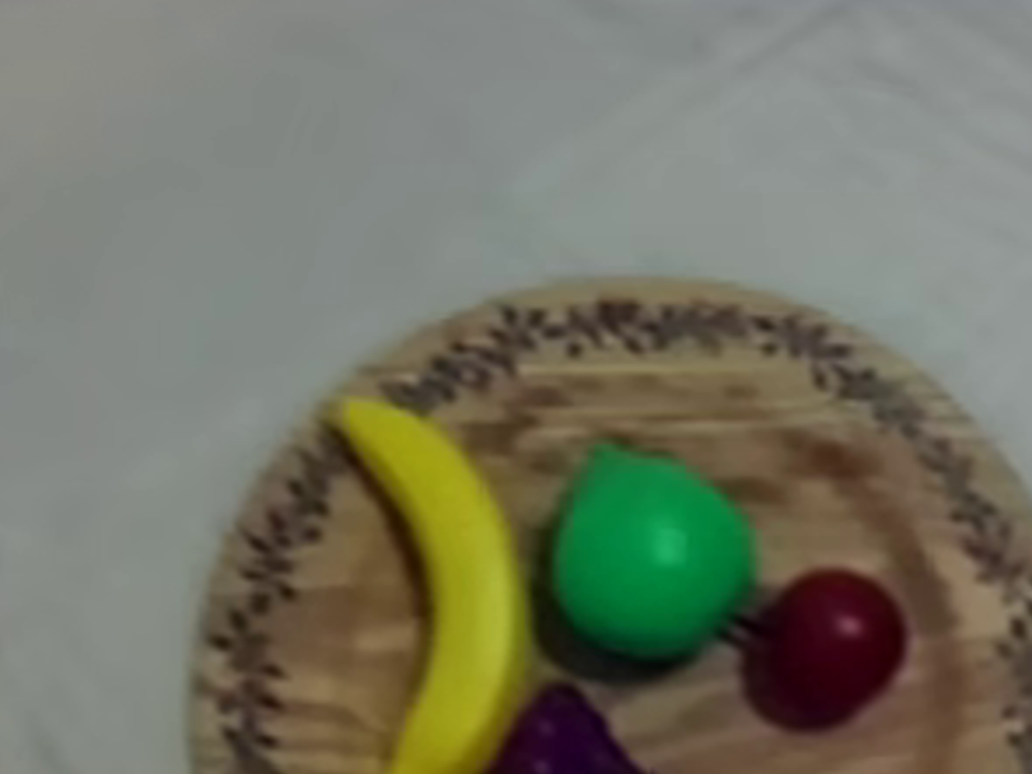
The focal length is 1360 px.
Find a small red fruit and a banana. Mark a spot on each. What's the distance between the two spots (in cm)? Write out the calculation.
Small red fruit: at (827, 635), depth ≈ 44.8 cm
Banana: at (477, 649), depth ≈ 45.8 cm
Difference across the image ≈ 11.8 cm
Depth difference = 45.8 − 44.8 = 1.0 cm
Distance = √(difference across the image² + depth difference²) = √(11.8² + 1.0²) = 11.8 cm
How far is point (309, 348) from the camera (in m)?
0.545
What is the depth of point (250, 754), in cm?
47.1
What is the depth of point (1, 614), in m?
0.502
